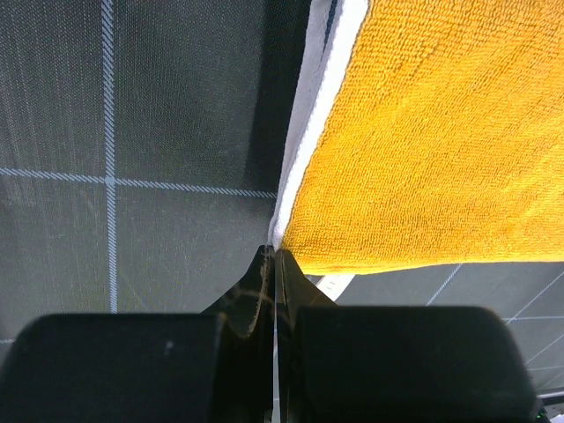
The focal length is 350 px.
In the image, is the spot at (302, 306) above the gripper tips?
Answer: No.
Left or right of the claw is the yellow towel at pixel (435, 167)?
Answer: For the yellow towel at pixel (435, 167), it's right.
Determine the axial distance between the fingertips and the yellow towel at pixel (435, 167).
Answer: Something like 30 millimetres.
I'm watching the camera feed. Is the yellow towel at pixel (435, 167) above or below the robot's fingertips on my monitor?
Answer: The yellow towel at pixel (435, 167) appears above the robot's fingertips in the image.
